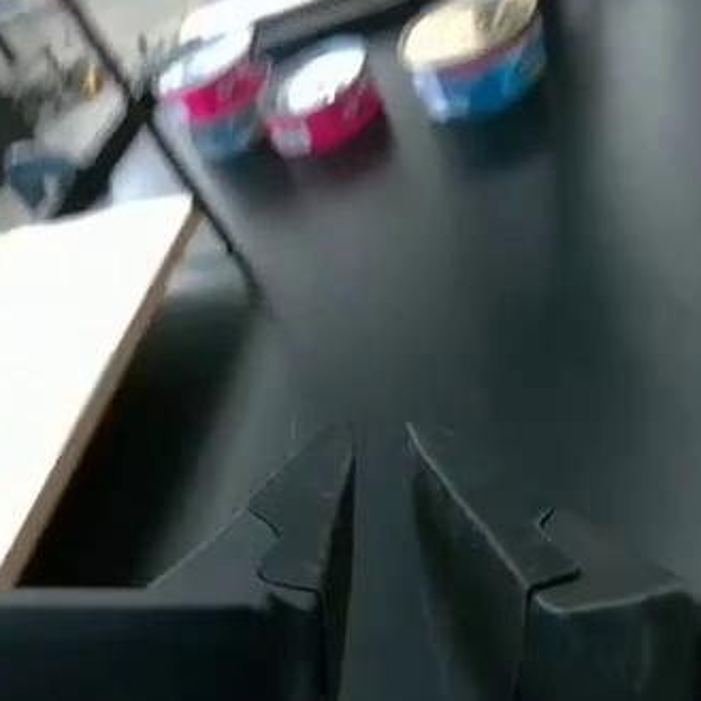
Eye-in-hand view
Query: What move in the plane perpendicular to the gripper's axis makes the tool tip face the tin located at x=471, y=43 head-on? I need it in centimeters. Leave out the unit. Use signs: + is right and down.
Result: [7.9, -7.9]
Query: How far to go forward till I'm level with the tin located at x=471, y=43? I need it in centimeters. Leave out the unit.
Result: 35.5
